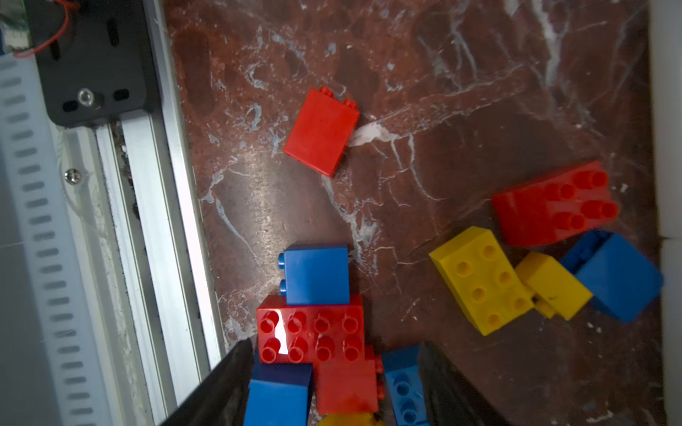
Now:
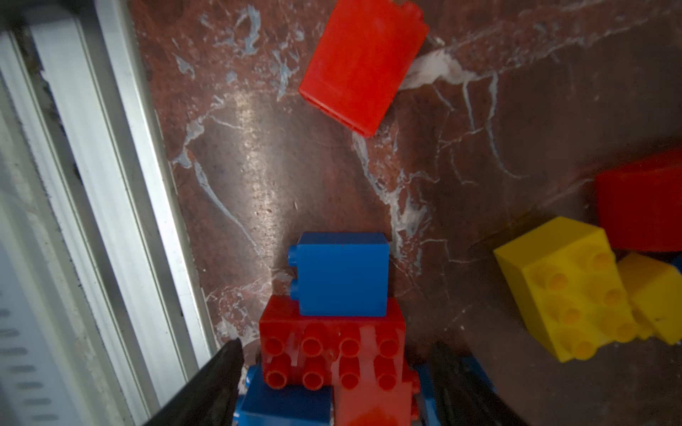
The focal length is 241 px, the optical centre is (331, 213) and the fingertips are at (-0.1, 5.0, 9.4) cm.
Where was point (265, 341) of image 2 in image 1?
[260, 324]
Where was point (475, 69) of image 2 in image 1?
[397, 132]
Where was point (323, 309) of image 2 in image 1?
[303, 299]
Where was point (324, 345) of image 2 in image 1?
[304, 326]
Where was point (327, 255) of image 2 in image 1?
[304, 257]
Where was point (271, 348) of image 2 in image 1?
[264, 329]
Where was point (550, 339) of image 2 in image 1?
[471, 316]
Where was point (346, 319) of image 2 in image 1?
[320, 307]
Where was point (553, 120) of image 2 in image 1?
[454, 160]
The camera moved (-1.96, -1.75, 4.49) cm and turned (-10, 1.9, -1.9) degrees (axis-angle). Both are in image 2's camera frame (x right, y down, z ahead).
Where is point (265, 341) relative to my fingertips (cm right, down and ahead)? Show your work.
Same point in image 1: (260, 324)
Lens distortion: small
Corrected for the turn = (260, 324) rotated by (10, -1.9, 1.9) degrees = (253, 275)
Parallax in y = 275 - 341 = -66 px
Pixels from centre = 275 - 213 = 62 px
Depth = (focal length * move down - pixels from centre * move ahead) / parallax = (241 * (-1.75) - 62 * 4.49) / (-66) = (-421.75 - 278.38) / (-66) = -700.13 / (-66) = 10.6 cm
Right of the camera: about -2.9 cm
Down from the camera: about 5.3 cm
From the fingertips = (right, down, depth) - fingertips = (-2.9, 5.3, 10.6) - (-0.1, 5.0, 9.4) = (-2.8, 0.3, 1.2) cm
If I closed now, would that point be between the fingertips? maybe
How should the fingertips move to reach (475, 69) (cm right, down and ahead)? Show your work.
Same point in image 1: (397, 132)
Lens distortion: small
Corrected for the turn = (397, 132) rotated by (10, -1.9, 1.9) degrees = (397, 85)
Parallax in x = 397 - 475 = -78 px
Pixels from centre = 397 - 331 = 66 px
Depth = (focal length * move right - pixels from centre * move ahead) / parallax = (241 * (-1.96) - 66 * 4.49) / (-78) = (-472.36 - 296.34) / (-78) = -768.7 / (-78) = 9.9 cm
Right of the camera: about 5.9 cm
Down from the camera: about -5.5 cm
From the fingertips = (right, down, depth) - fingertips = (5.9, -5.5, 9.9) - (-0.1, 5.0, 9.4) = (6.0, -10.5, 0.5) cm
If I closed now, would that point be between the fingertips? no
